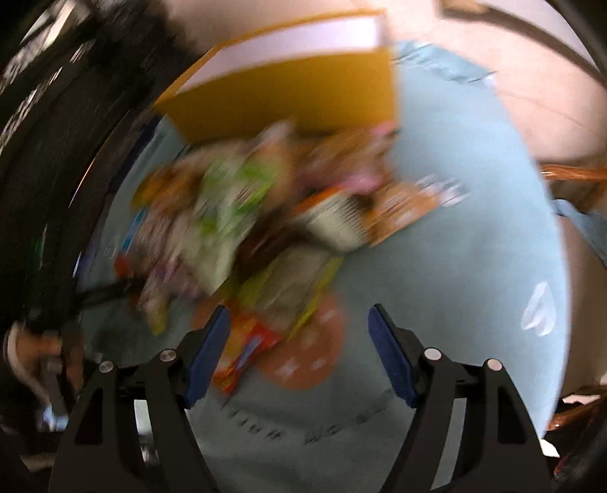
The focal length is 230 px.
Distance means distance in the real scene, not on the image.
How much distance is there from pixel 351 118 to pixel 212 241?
193 mm

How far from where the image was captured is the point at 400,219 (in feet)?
0.589

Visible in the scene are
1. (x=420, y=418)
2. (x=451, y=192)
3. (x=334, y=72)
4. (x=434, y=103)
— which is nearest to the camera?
(x=420, y=418)

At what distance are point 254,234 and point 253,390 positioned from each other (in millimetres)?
144

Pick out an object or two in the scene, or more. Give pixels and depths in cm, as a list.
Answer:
- yellow box (296, 95): 21.1 cm
- pale blue cloth (474, 235): 17.5 cm

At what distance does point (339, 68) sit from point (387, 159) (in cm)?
10.0

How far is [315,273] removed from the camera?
197 millimetres

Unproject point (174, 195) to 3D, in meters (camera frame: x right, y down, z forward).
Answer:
(-0.150, -0.063, 0.243)

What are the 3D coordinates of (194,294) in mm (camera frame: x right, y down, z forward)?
(-110, 47, 219)

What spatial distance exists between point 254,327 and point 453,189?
23.4 cm

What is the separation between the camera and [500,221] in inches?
6.66

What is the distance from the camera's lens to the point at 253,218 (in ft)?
0.544

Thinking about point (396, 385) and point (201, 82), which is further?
point (201, 82)

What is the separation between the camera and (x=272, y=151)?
0.179 meters

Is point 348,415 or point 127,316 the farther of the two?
point 127,316

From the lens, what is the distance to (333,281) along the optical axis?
201mm

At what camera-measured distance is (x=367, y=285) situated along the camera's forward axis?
19.1 cm

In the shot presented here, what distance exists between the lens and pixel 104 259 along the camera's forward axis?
0.320 metres
